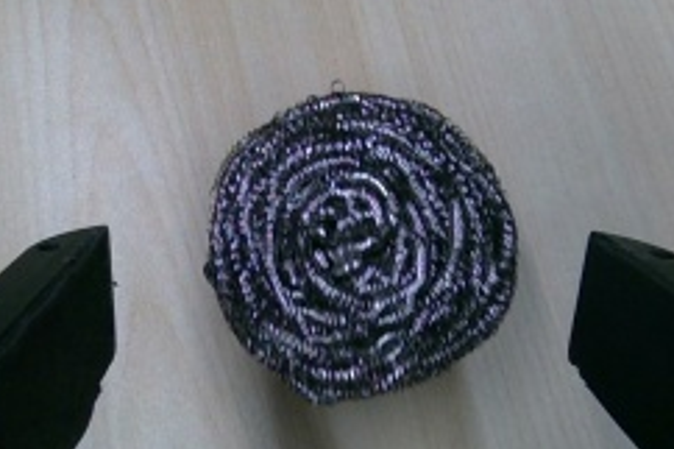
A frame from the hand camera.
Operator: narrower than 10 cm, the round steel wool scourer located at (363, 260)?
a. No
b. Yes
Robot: b.
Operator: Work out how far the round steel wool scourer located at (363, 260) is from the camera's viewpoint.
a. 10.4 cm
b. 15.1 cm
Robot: a.
